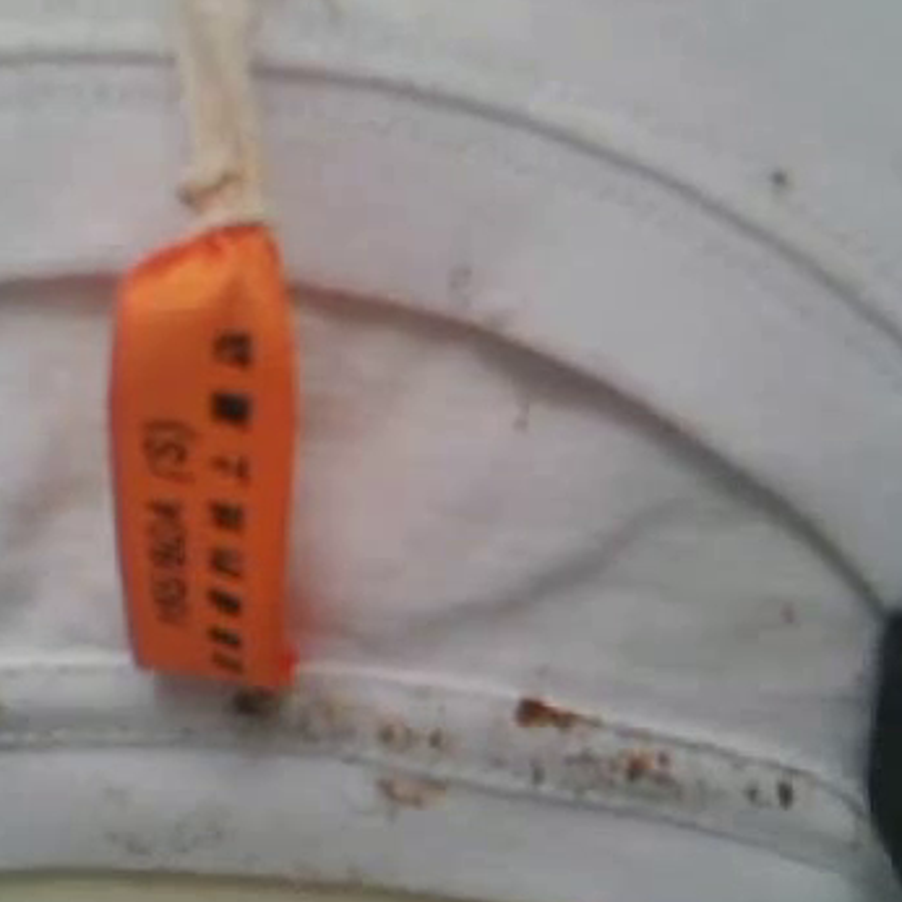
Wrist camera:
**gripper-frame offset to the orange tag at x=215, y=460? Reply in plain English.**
Approximately 1.4 cm left, 2.7 cm up and 0.2 cm back.

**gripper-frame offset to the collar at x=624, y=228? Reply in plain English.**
Approximately 2.2 cm right, 4.4 cm up and 1.1 cm forward.

